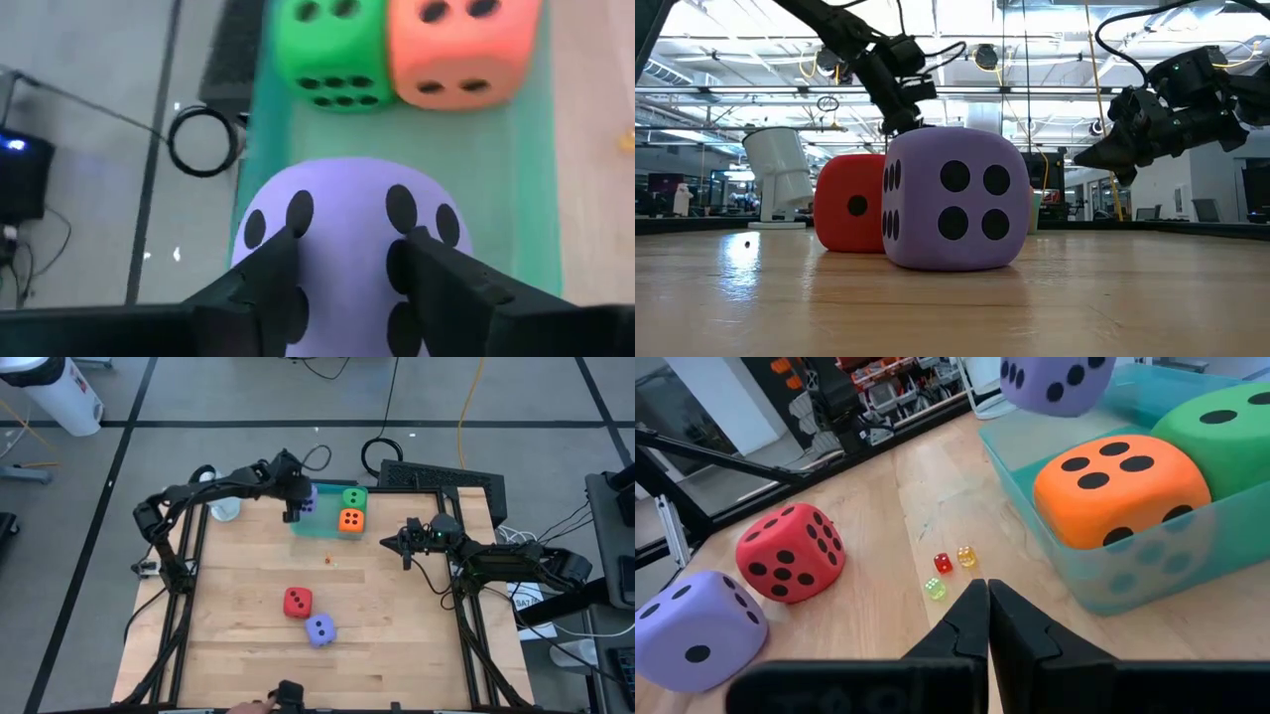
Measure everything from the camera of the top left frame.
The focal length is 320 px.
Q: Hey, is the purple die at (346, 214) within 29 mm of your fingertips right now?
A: yes
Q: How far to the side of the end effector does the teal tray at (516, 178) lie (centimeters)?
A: right: 12.0 cm
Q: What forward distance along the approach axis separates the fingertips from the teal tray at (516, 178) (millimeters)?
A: 105 mm
